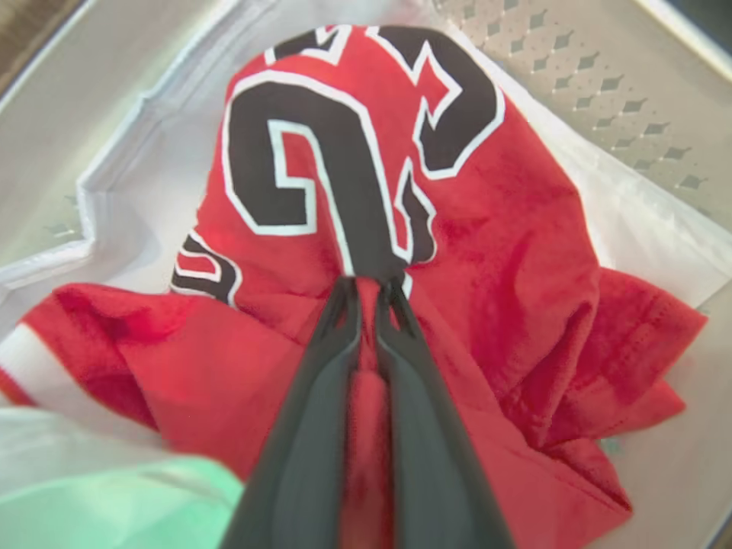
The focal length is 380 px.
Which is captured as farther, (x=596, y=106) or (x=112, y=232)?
(x=596, y=106)

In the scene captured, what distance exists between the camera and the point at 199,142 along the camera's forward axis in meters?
0.146

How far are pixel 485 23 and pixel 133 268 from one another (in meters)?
0.183

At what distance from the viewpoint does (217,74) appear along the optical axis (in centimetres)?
13.4

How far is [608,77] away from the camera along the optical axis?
0.142 meters

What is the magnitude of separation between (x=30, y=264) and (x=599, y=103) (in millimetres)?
225

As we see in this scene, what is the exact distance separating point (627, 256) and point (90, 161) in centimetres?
21.5

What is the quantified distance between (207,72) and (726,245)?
21.0cm

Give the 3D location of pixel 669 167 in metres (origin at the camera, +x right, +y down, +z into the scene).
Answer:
(0.125, -0.044, 0.150)

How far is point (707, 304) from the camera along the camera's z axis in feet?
0.485

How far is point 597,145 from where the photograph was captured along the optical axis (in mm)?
170

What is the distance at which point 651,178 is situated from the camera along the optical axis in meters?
0.160

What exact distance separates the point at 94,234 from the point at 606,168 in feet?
0.704

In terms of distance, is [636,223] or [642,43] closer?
[642,43]

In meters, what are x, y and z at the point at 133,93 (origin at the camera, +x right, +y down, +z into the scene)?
(-0.076, -0.059, 0.116)

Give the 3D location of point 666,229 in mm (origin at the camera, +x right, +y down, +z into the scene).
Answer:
(131, -20, 160)

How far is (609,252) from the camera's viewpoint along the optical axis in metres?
0.167

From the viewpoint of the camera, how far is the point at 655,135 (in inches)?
5.75

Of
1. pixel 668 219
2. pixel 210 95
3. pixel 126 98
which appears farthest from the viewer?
pixel 668 219

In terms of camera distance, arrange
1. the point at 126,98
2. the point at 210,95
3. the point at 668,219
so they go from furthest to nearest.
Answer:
the point at 668,219 > the point at 210,95 > the point at 126,98

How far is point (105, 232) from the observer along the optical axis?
0.132 metres

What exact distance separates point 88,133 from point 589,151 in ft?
0.663
